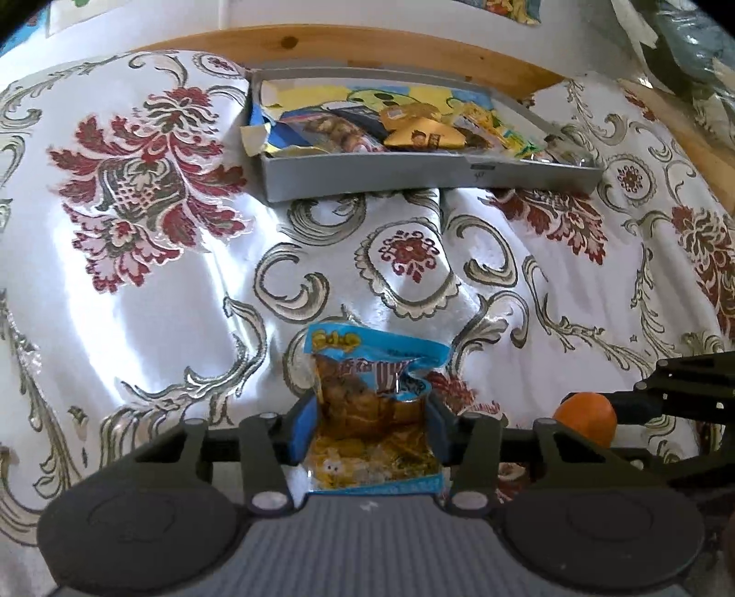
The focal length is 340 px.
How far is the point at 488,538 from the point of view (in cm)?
4.7

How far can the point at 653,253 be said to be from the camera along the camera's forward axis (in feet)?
0.905

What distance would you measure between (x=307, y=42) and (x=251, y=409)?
1.419ft

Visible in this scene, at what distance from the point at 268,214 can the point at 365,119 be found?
16.2 cm

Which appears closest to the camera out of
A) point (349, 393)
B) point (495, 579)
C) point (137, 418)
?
point (495, 579)

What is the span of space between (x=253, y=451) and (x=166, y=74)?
1.041ft

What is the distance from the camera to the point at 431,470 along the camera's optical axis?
13.0 centimetres

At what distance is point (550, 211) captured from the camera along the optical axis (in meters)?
0.258

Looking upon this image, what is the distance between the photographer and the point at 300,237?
0.764ft

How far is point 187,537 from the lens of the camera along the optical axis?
0.045 m

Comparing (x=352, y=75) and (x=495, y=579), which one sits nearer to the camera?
(x=495, y=579)

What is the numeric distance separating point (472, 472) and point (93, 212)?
222 millimetres

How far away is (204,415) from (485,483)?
0.402ft

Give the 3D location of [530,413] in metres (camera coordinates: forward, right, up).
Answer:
(0.179, 0.094, -0.056)

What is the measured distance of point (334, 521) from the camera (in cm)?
5.2

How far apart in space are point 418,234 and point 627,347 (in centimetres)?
19.3

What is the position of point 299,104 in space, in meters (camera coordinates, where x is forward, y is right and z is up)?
(0.325, -0.080, 0.242)

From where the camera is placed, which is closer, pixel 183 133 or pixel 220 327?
pixel 220 327

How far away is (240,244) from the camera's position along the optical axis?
19.8 cm

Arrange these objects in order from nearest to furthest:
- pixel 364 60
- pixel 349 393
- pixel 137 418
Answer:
pixel 137 418 → pixel 349 393 → pixel 364 60

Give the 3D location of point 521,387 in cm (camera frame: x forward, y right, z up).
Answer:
(19.0, 9.1, -4.2)

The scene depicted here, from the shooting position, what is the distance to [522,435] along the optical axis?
0.090 m
